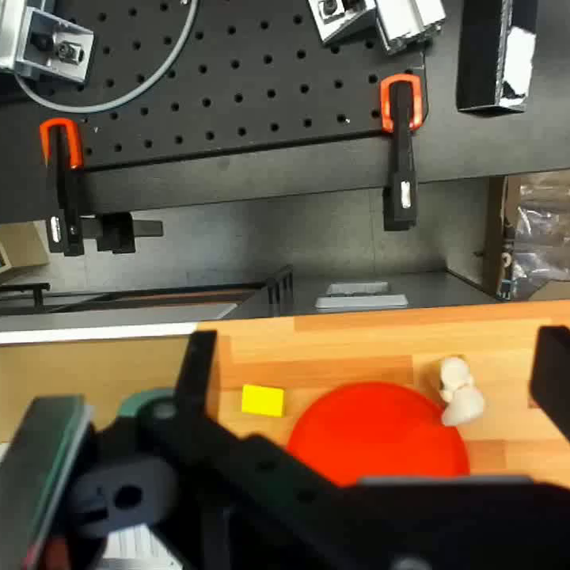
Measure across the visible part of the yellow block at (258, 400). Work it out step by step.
Real size ≈ 4.2 cm
Edge pixels: (242, 398), (282, 403)
Size in the image = sqrt((282 - 242)^2 + (403 - 398)^2) = 40 px
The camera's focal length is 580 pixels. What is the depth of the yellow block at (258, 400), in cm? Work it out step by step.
Distance from the camera = focal length * real size / size in the image = 580 * 4.2 / 40 = 60.9 cm
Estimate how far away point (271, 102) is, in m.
0.450
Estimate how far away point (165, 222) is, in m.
1.212
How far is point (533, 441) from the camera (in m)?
0.586
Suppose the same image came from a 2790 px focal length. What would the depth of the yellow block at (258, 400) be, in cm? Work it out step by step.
Distance from the camera = focal length * real size / size in the image = 2790 * 4.2 / 40 = 292.9 cm
